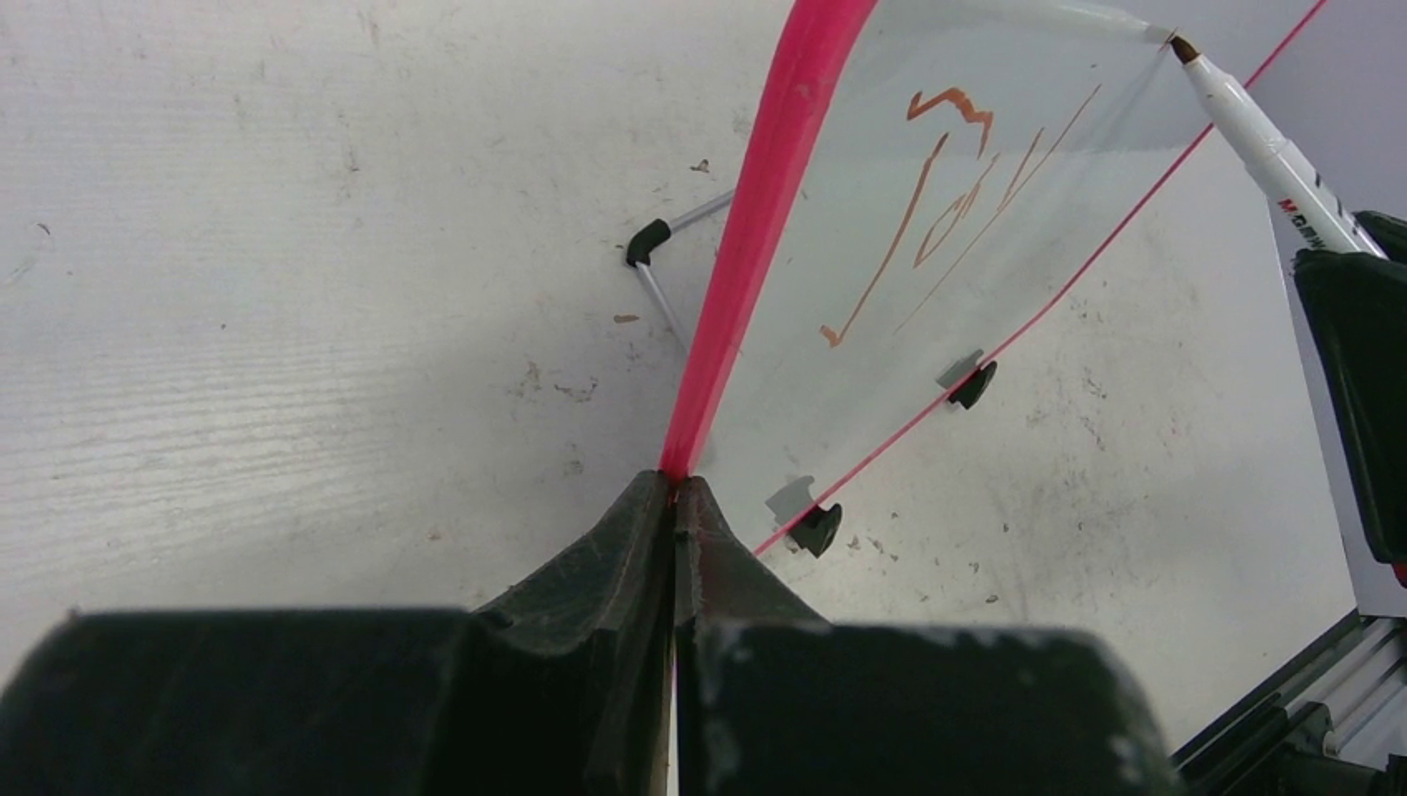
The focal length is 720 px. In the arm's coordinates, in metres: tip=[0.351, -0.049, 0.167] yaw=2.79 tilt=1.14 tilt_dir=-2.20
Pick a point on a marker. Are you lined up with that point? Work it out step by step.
Marker: pixel (1286, 178)
Spot straight below the gripper: (481, 508)
Gap right in the picture ≈ 0.126 m
Gap up in the picture ≈ 0.074 m
Picture right, in the arm's axes = (cos(yaw), sin(yaw)) = (cos(2.79), sin(2.79)) = (-0.939, 0.344)
Picture up, in the arm's axes = (-sin(yaw), cos(yaw)) = (-0.344, -0.939)
Move = gap right × picture right + gap up × picture up = 0.126 × (-0.939, 0.344) + 0.074 × (-0.344, -0.939) = (-0.144, -0.026) m
Target = tip + move = (0.351, -0.049) + (-0.144, -0.026) = (0.207, -0.075) m
Distance to move = √((-0.144)² + (-0.026)²) = 0.146 m
Lined up (within 0.02 m)? 0.146 ≥ 0.02, so no
